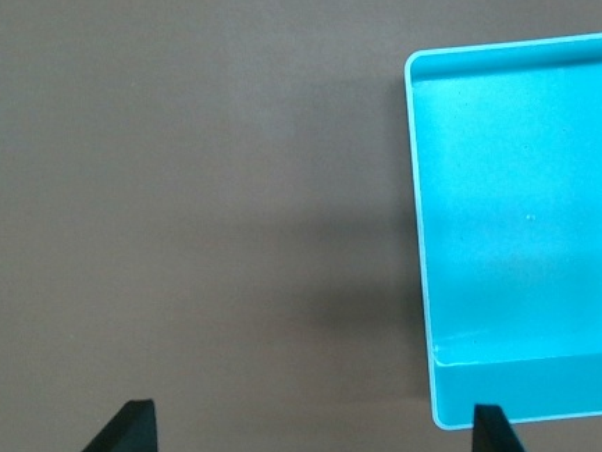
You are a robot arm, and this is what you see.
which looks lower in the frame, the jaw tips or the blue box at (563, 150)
the jaw tips
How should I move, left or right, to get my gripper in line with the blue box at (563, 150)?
right
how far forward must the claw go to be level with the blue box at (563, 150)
0.368 m
